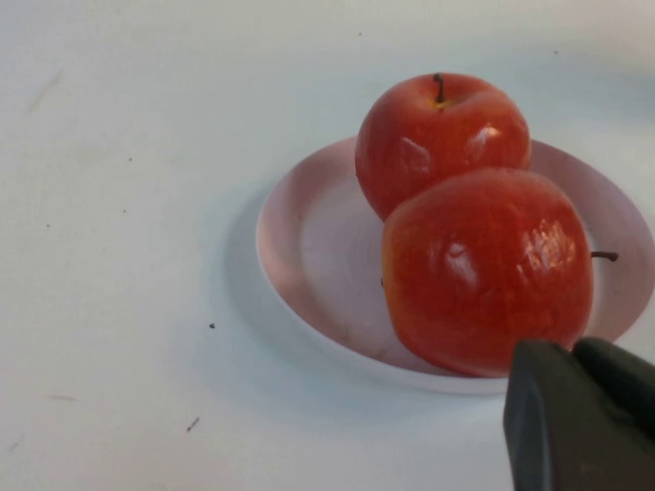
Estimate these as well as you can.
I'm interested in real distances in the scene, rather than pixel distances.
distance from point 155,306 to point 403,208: 12.8cm
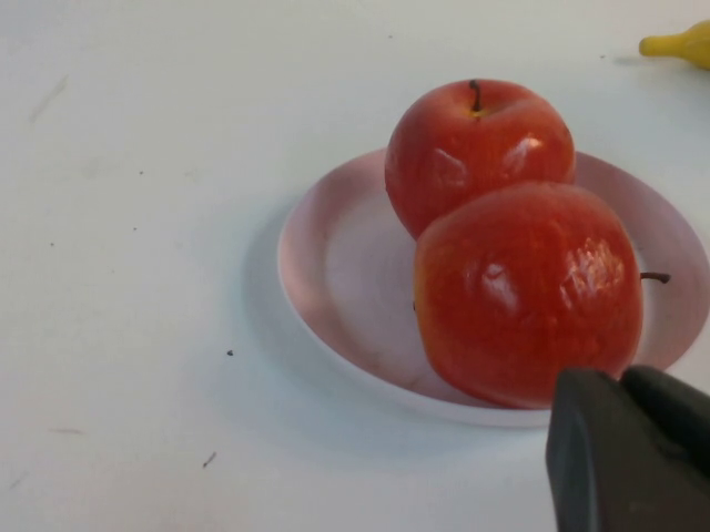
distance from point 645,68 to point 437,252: 32.0cm
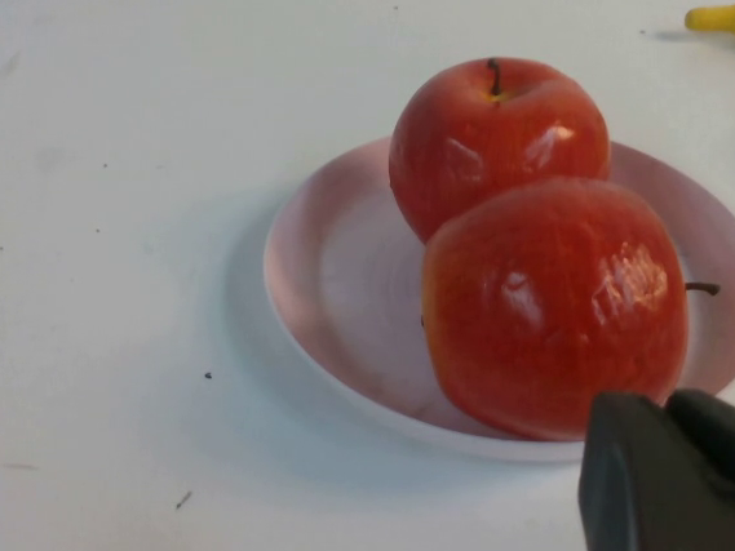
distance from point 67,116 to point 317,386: 22.9cm
